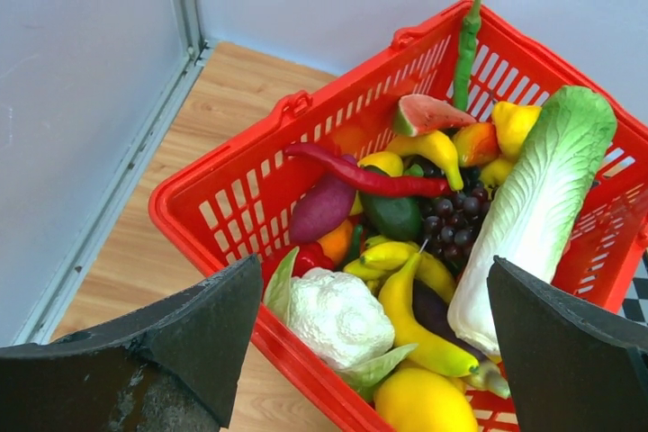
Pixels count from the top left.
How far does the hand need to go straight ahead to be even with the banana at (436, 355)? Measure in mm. Looks like 33 mm.
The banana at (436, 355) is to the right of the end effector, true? Yes
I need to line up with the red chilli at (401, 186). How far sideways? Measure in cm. It comes to 2.5 cm right.
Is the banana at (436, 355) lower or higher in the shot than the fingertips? The banana at (436, 355) is lower in the shot.
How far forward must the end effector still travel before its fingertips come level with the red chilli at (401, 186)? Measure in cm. Around 20.9 cm forward.
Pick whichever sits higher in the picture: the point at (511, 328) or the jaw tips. The jaw tips are higher in the picture.
